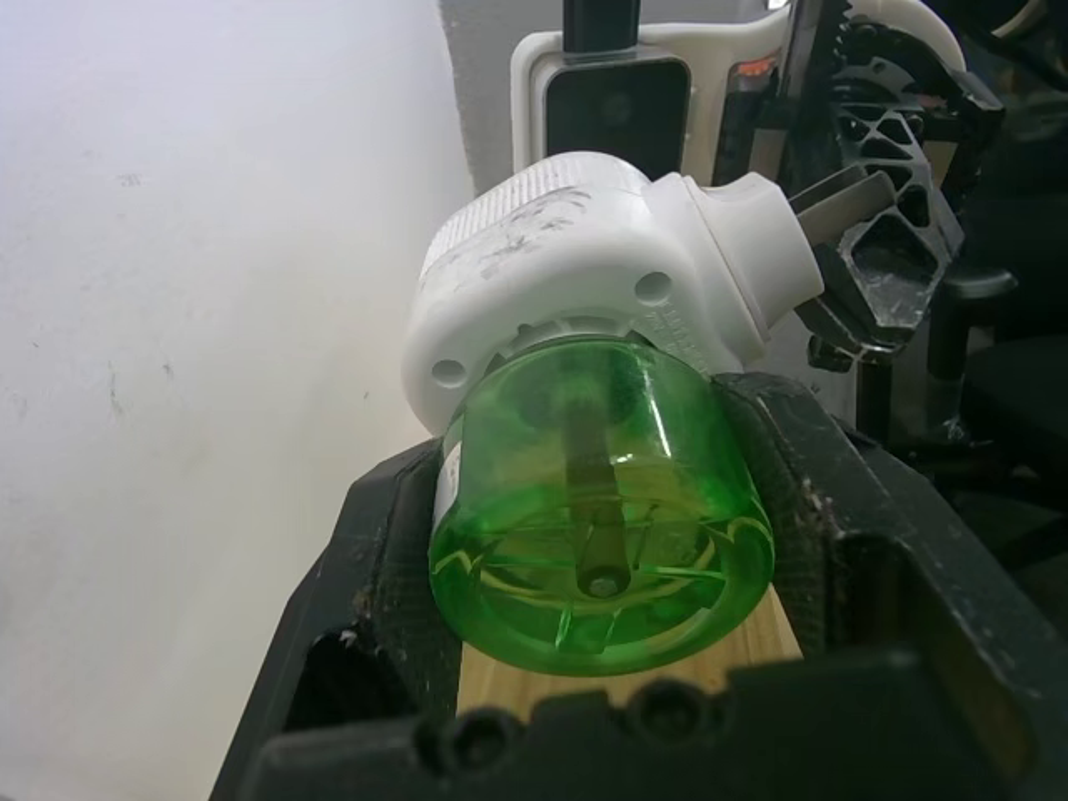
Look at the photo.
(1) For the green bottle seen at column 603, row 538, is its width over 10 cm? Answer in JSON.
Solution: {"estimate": false}
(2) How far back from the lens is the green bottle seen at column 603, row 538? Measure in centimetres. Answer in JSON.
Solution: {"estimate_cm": 7.8}
